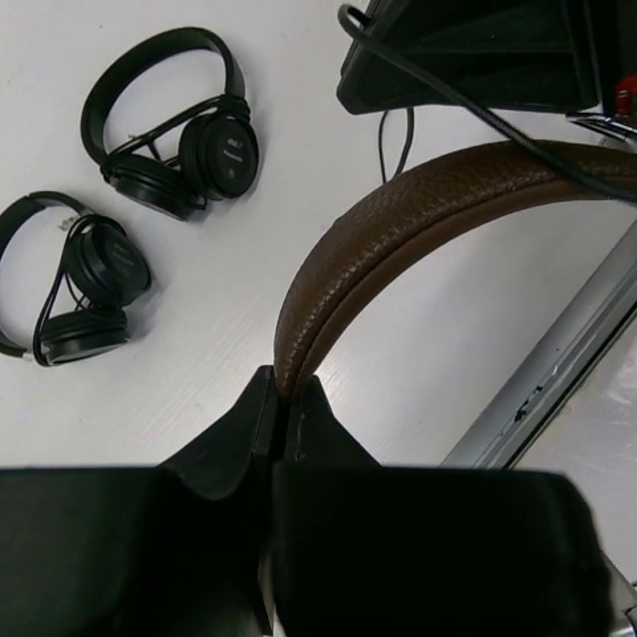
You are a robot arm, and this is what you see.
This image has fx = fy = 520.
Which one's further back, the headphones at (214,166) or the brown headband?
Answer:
the headphones
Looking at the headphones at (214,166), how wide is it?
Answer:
13.7 cm
